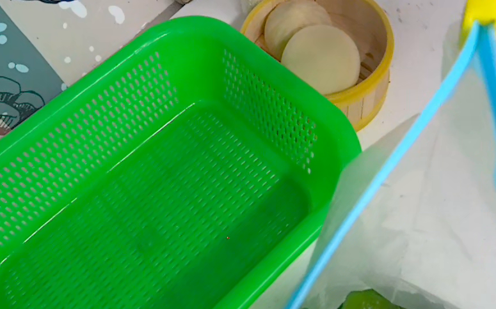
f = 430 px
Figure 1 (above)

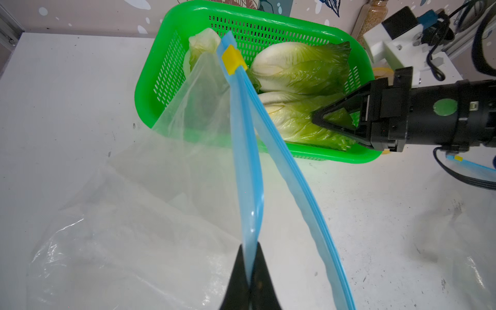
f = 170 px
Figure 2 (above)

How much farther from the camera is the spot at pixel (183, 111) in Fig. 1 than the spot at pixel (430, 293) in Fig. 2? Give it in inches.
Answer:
8.6 inches
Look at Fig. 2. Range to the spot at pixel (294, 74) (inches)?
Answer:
about 12.3 inches
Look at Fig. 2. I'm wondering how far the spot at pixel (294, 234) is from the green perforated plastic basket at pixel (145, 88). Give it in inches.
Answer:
about 12.1 inches
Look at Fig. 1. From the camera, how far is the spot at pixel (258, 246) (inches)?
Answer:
about 16.5 inches
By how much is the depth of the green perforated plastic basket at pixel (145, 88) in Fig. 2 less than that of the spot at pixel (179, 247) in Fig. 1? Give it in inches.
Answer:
7.3 inches
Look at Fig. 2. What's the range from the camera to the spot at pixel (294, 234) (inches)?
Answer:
about 11.4 inches
